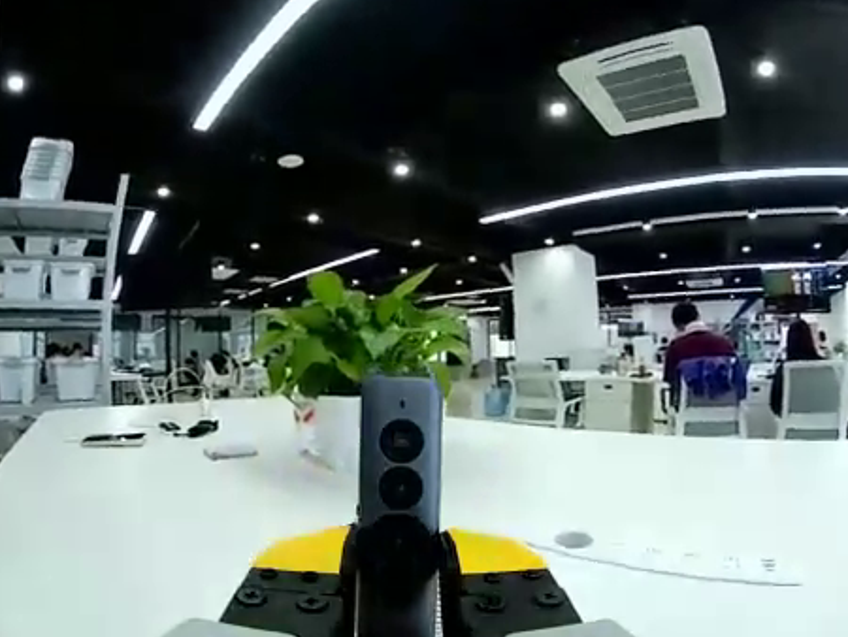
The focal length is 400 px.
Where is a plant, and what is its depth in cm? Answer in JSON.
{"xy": [343, 336], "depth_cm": 60.1}
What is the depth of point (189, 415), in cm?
119.0
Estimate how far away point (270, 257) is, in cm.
545.3
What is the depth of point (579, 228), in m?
4.674
